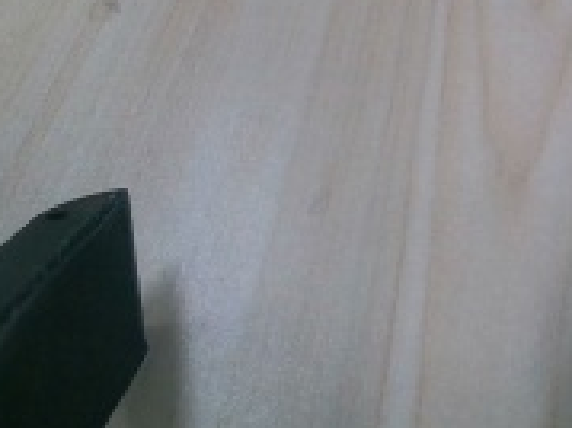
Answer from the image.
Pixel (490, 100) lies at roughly 4.7 in from the camera.
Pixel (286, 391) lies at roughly 3.9 in from the camera.
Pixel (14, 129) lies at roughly 4.9 in from the camera.
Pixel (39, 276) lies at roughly 2.7 in from the camera.
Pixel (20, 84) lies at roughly 5.0 in from the camera.
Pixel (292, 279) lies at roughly 4.2 in from the camera.
